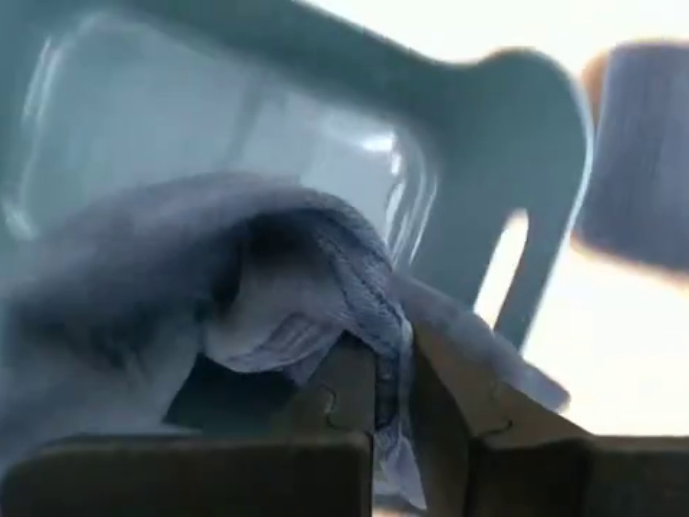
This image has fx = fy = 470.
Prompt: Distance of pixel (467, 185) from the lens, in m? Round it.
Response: I'd estimate 0.27 m.

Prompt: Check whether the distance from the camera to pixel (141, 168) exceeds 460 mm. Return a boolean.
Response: False

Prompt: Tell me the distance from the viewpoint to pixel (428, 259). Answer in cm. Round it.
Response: 29 cm from the camera.

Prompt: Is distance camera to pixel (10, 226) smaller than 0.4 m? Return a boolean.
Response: True

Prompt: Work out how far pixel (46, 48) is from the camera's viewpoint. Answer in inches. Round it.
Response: 10 in from the camera.

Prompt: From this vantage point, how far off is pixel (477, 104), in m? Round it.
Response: Looks like 0.24 m.

